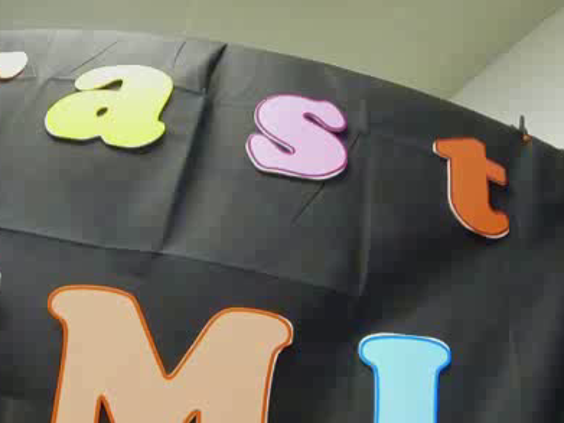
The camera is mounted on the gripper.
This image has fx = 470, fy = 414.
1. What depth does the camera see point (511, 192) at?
about 1022 millimetres
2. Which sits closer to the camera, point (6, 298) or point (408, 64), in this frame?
point (6, 298)
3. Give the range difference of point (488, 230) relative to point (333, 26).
about -1224 millimetres
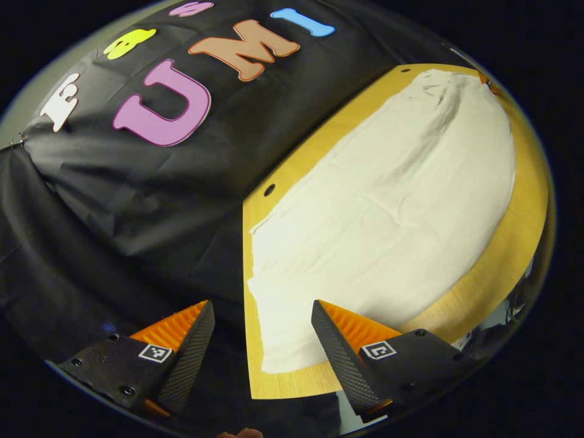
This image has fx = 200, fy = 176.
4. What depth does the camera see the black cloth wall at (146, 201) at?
about 535 millimetres
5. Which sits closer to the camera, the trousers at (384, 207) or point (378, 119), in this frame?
the trousers at (384, 207)
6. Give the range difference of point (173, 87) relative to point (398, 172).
about 133 millimetres
